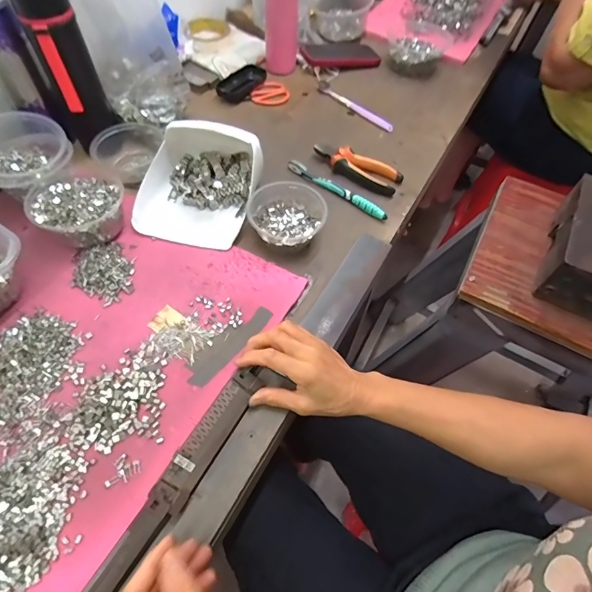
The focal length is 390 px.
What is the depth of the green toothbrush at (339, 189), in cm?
61.4
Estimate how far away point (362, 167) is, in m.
0.626
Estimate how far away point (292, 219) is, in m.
0.517
